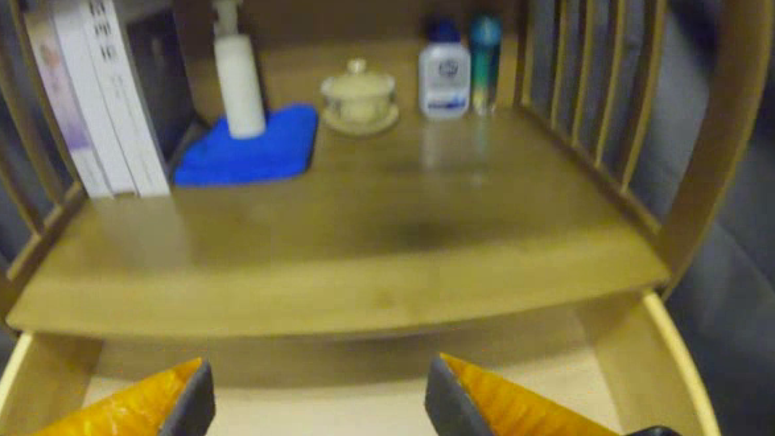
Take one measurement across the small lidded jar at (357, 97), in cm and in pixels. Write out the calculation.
Physical size ≈ 7.8 cm
Opposite edges: (323, 101), (395, 94)
Size in pixels = √((395 − 323)² + (101 − 94)²) = 72 px
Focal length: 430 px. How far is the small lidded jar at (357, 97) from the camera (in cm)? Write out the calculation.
Distance = focal length × physical size / size in pixels = 430 × 7.8 / 72 = 46.6 cm
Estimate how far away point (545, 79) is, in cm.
43.0
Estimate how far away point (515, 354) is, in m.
0.313
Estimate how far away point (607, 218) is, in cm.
29.4
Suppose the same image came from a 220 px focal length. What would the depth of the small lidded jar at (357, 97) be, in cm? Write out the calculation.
Distance = focal length × physical size / size in pixels = 220 × 7.8 / 72 = 23.8 cm
